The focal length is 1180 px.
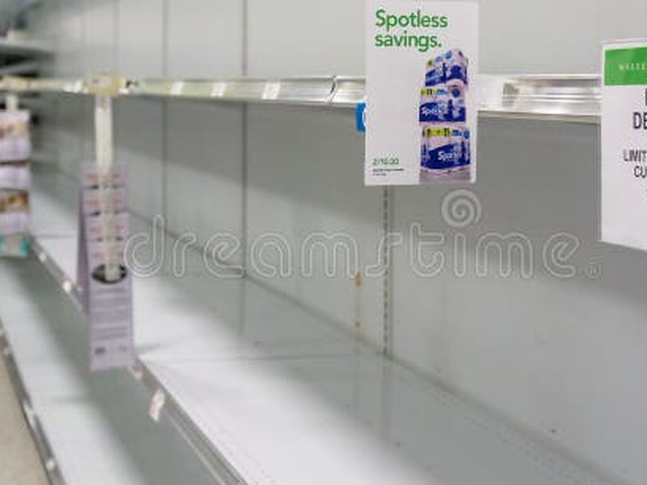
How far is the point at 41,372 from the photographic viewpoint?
5.53 m

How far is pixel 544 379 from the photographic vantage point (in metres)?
2.21

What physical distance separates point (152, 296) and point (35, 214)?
2.69 metres

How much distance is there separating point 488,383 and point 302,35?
144 centimetres

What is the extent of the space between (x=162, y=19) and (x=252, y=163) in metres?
1.66

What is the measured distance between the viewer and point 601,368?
2007mm

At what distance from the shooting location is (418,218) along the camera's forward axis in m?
2.78

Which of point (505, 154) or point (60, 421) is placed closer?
point (505, 154)

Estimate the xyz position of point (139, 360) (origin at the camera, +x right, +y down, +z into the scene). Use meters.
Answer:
(-0.48, 0.31, 3.10)

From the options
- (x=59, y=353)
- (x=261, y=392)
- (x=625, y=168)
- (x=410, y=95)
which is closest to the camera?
(x=625, y=168)

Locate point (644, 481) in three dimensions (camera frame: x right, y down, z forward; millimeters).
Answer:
(523, 389, 1913)

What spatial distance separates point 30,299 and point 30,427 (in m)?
2.31

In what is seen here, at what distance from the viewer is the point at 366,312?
3131mm

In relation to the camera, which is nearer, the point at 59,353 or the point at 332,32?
the point at 332,32

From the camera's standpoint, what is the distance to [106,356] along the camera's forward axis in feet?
10.5

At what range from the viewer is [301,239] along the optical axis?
11.9 feet

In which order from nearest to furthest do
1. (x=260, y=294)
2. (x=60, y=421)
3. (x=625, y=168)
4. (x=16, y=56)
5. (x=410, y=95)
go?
(x=625, y=168), (x=410, y=95), (x=260, y=294), (x=60, y=421), (x=16, y=56)

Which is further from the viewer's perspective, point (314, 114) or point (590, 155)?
point (314, 114)

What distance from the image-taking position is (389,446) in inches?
92.1

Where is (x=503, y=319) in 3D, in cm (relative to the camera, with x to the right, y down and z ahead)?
(36, 16, 236)

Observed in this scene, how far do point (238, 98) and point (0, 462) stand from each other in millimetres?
2445

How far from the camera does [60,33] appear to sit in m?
9.43

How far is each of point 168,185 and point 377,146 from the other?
390 cm
